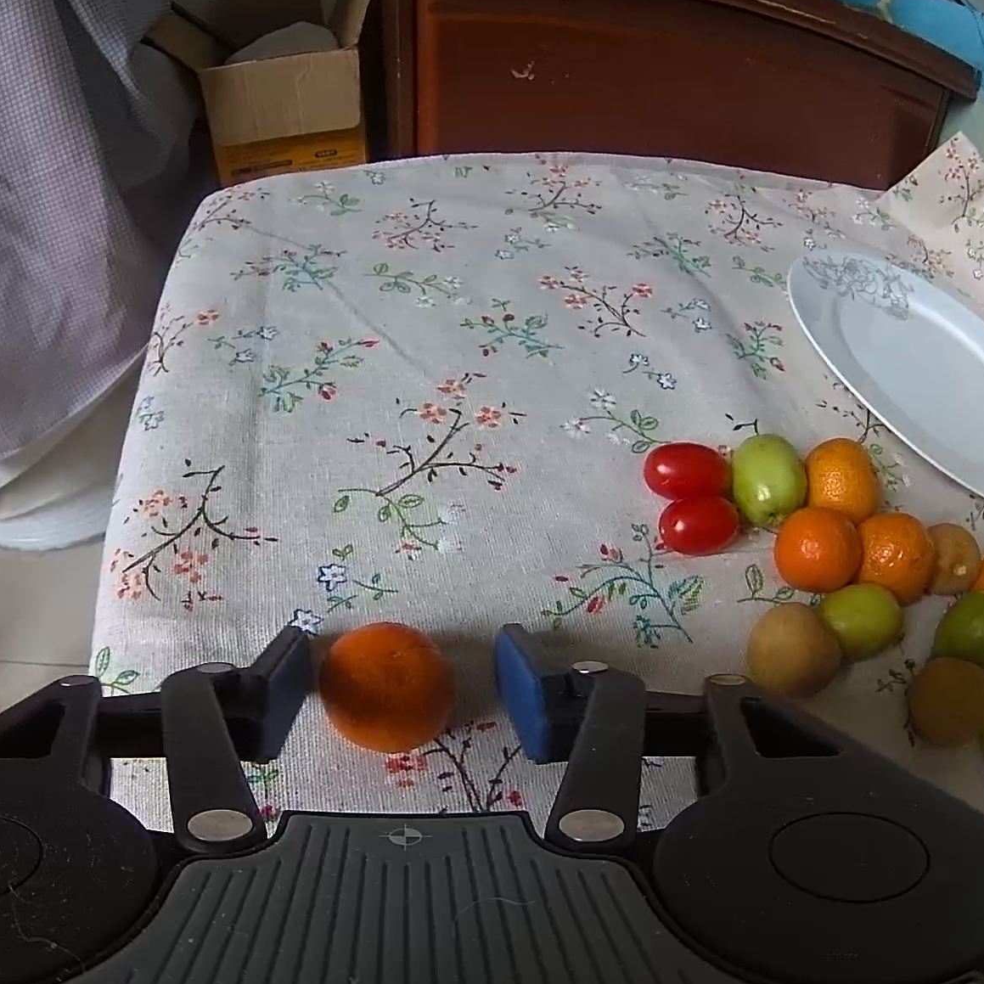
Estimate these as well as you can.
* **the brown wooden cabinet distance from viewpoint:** 31.2 cm
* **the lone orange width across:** 3.1 cm
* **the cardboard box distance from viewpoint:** 42.1 cm
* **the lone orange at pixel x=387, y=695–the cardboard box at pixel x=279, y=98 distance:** 46.2 cm
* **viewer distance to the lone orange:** 13.8 cm
